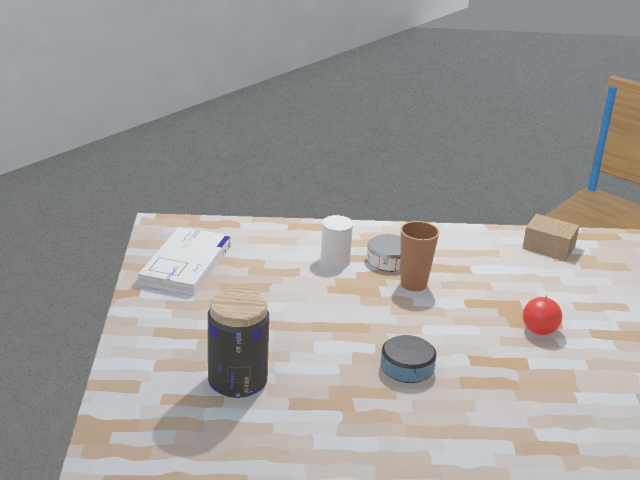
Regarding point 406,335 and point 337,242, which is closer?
point 406,335

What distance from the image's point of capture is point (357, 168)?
434.4cm

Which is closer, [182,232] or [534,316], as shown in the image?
[534,316]

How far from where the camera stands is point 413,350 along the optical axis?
150.4cm

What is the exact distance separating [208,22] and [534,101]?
176.0 cm

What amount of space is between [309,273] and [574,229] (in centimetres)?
51.5

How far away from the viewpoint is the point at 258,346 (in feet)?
4.595

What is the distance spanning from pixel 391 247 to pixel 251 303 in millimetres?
445

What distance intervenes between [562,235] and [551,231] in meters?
0.022

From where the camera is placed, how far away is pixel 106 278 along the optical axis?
3455 mm

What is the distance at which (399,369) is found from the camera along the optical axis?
4.843 feet

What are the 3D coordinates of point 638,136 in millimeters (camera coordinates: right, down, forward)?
(995, -323, 3048)

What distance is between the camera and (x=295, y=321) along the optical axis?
161.8cm

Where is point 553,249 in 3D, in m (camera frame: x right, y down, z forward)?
(0.439, 0.018, 1.836)

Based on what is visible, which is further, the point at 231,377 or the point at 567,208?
the point at 567,208

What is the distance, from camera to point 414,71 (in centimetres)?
548.1

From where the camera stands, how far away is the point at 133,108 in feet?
15.003
